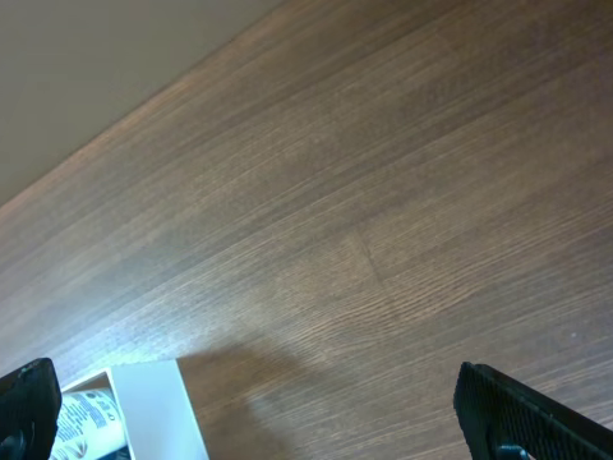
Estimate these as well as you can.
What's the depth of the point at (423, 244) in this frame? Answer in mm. 388 millimeters.
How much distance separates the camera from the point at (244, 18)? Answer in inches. 19.1 inches.
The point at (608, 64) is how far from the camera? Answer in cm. 38.2 centimeters.
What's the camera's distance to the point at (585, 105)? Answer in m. 0.379 meters.
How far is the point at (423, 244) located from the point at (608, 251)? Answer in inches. 5.5 inches.
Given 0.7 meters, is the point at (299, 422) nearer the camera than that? Yes.
